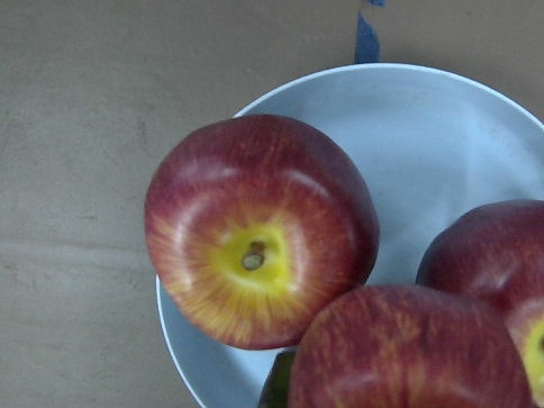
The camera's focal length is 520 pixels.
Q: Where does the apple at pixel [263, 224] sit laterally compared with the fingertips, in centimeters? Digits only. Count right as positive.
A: -4
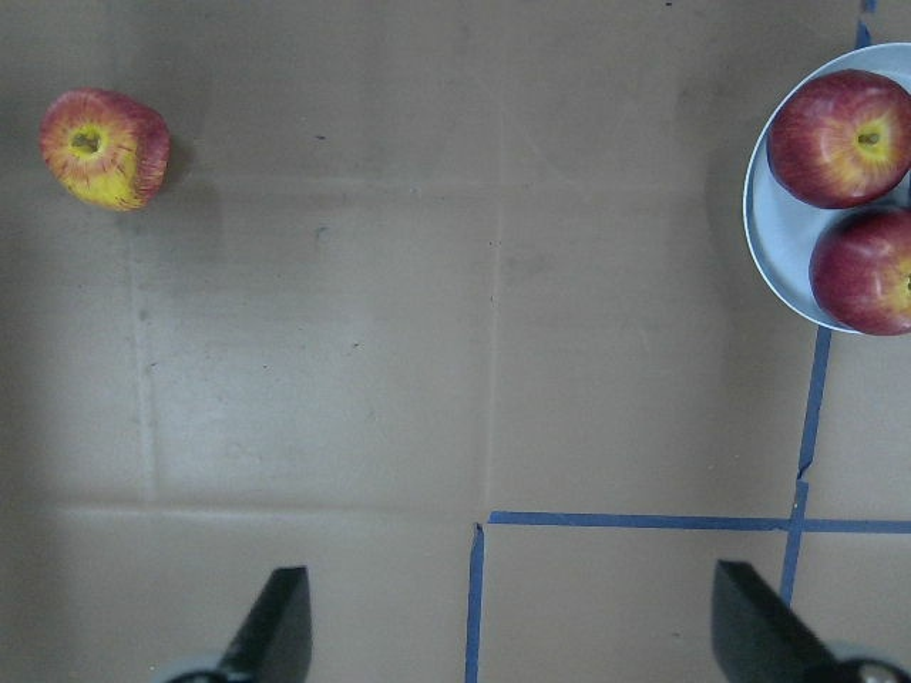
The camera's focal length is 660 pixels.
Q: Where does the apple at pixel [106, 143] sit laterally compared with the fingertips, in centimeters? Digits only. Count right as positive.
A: -22
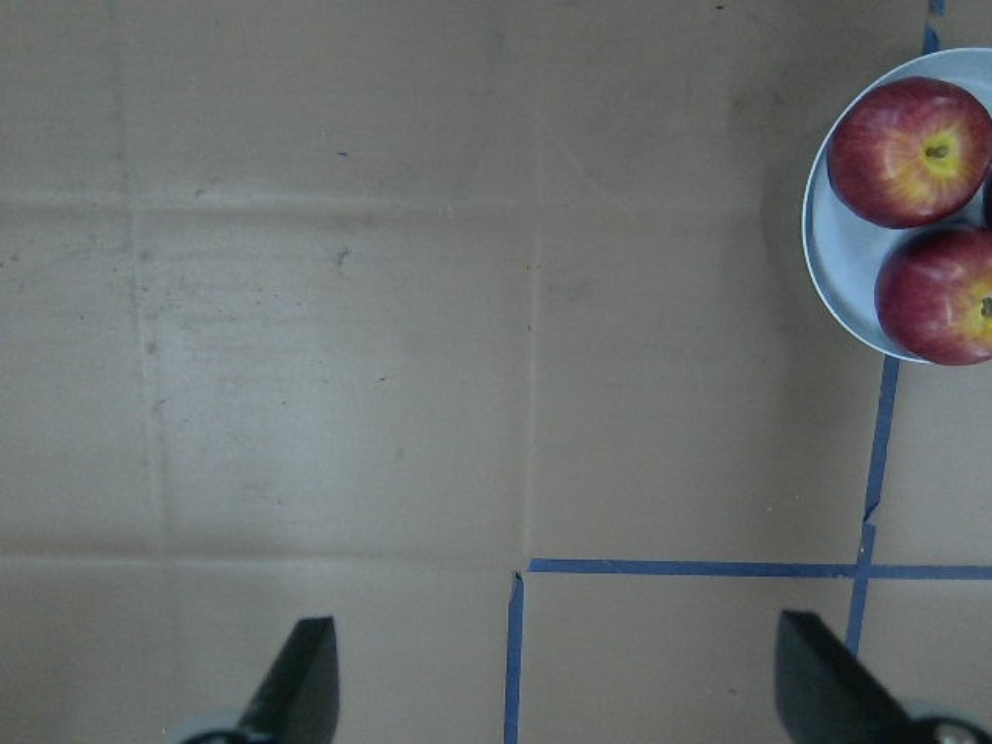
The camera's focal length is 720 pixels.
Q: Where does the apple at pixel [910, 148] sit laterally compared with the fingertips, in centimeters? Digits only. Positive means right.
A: +20
